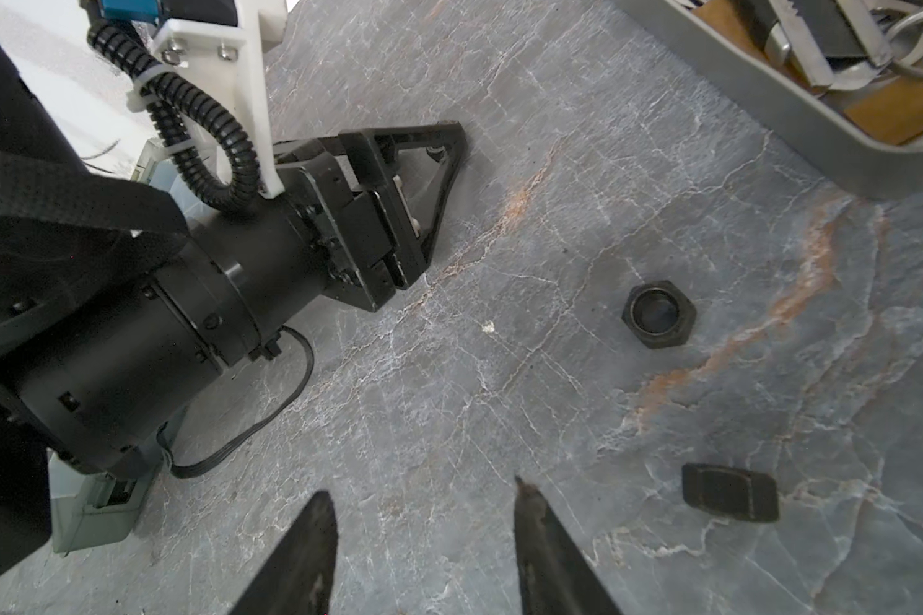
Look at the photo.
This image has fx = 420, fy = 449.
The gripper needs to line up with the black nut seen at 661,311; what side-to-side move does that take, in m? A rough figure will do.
From here, 0.09 m to the right.
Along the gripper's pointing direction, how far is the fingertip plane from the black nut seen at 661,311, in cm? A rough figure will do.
Close to 7 cm.
